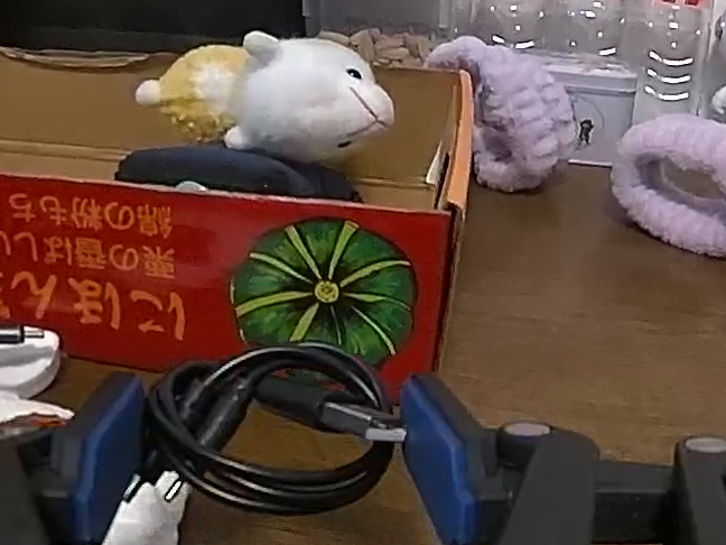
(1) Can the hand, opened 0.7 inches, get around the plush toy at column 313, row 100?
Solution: No
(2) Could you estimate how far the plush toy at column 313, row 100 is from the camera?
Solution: 0.318 meters
